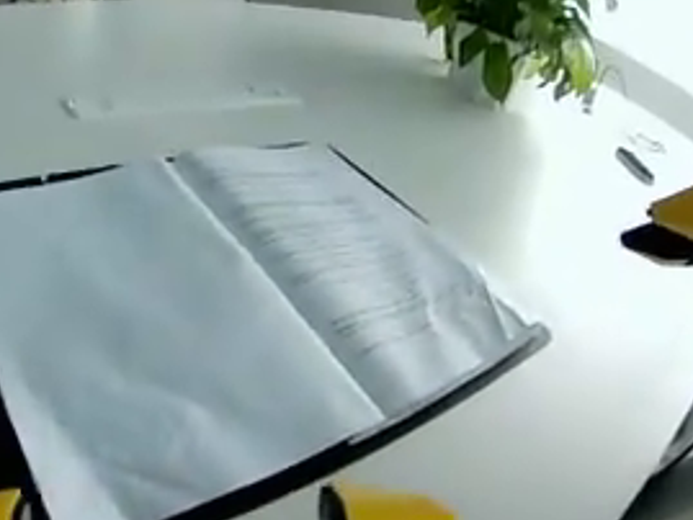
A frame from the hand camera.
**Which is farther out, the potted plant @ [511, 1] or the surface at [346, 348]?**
the potted plant @ [511, 1]

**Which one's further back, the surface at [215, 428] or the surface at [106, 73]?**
the surface at [106, 73]

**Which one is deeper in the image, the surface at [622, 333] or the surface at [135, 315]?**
the surface at [622, 333]

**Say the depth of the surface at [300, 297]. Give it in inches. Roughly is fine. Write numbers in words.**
fourteen inches

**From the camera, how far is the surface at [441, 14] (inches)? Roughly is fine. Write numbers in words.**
thirty-six inches

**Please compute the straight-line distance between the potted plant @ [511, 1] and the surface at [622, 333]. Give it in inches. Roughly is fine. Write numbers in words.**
twenty-three inches

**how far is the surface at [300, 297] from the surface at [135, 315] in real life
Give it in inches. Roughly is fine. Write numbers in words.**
four inches

